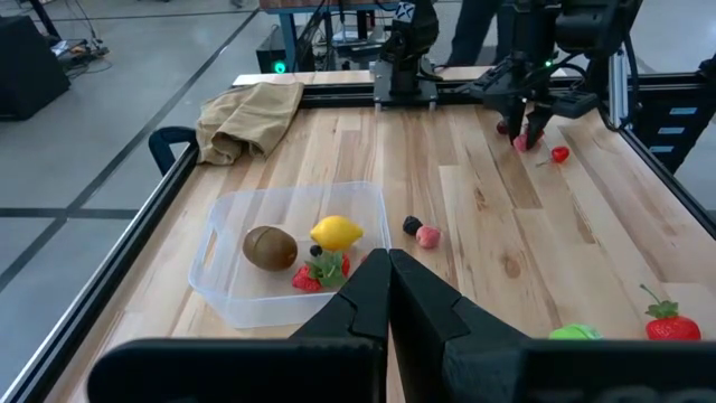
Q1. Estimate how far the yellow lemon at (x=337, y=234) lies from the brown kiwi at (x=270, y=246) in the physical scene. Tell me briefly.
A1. 3.1 in or so.

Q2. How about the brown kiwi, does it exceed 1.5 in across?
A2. yes

